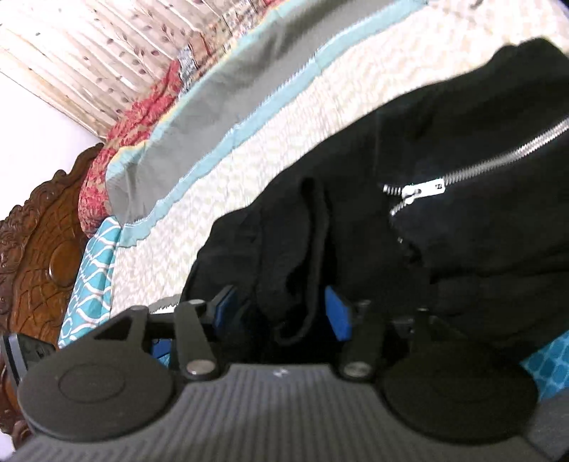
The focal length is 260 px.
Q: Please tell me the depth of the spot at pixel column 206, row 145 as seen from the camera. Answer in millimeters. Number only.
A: 664
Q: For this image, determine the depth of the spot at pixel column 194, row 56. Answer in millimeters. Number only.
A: 885
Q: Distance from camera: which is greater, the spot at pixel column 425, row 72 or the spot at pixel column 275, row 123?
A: spot at pixel column 275, row 123
